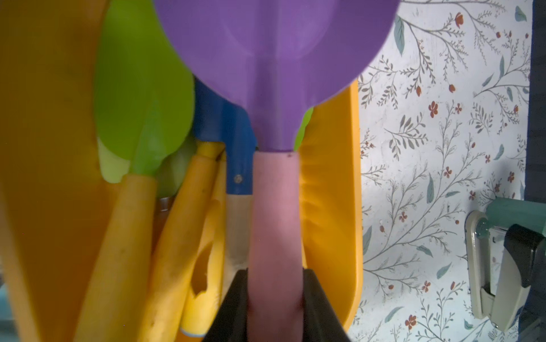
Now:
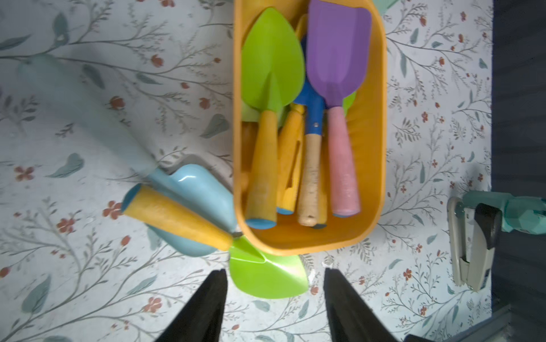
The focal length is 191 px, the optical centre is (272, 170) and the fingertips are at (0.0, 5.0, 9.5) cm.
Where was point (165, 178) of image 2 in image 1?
out of view
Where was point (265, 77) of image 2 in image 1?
[133, 112]
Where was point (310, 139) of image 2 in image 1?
[230, 205]
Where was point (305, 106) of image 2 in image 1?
[220, 144]
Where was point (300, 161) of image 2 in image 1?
[221, 239]
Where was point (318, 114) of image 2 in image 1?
[243, 159]
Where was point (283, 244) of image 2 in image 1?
out of view
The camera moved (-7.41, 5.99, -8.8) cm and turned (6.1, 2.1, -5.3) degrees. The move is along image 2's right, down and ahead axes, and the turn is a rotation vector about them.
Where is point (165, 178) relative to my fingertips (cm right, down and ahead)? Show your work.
Match in image 1: out of view, so can't triangulate
Depth ~ 18.1 cm
Right of the camera = (x - centre x) * depth / focal length = (165 - 272) * 18.1 / 191 = -10.1 cm
Down from the camera = (y - centre y) * depth / focal length = (178 - 170) * 18.1 / 191 = 0.8 cm
Offset = (right, down, depth) - fingertips = (-10.1, 0.8, 18.1) - (0.0, 5.0, 9.5) = (-10.1, -4.2, 8.6) cm
Would the fingertips close on that exact spot? no
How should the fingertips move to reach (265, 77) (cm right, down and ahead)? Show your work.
Match in image 1: (133, 112)
Lens distortion: small
Corrected for the turn = (133, 112) rotated by (-6.1, -2.1, 5.3) degrees = (131, 120)
Disparity in x = 131 - 265 = -134 px
Pixels from centre = 131 - 272 = -141 px
Depth = (focal length * move right - pixels from centre * move ahead) / disparity = (191 * (-7.41) - (-141) * (-8.8)) / (-134) = (-1415.31 - 1240.8) / (-134) = -2656.11 / (-134) = 19.8 cm
Right of the camera ~ -0.7 cm
Down from the camera ~ -9.0 cm
Offset = (right, down, depth) - fingertips = (-0.7, -9.0, 19.8) - (0.0, 5.0, 9.5) = (-0.7, -14.0, 10.3) cm
Would the fingertips close on that exact spot? no
